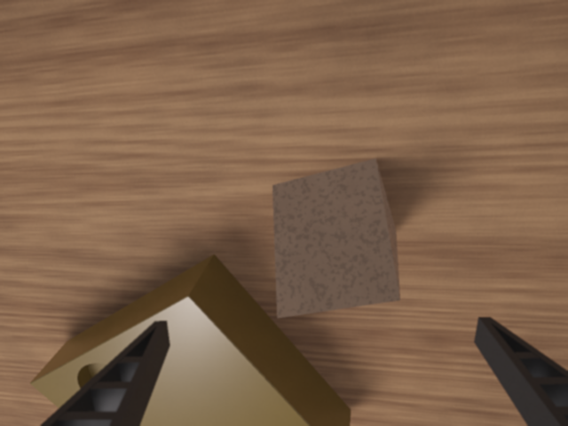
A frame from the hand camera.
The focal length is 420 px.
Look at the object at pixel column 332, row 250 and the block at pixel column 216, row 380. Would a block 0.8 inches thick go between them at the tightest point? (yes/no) Yes.
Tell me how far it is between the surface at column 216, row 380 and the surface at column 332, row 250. Approx. 3.8 inches.
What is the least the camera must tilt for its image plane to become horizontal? Approx. 30°.
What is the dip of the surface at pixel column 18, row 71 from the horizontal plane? Approx. 0°.
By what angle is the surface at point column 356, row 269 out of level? Approx. 53°.
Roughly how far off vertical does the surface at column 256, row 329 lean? Approx. 0°.
